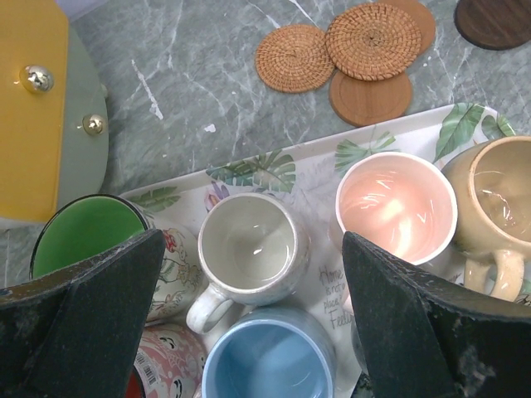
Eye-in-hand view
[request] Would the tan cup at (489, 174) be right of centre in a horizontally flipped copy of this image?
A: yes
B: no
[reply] B
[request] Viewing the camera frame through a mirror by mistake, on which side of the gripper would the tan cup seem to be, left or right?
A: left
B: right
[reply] A
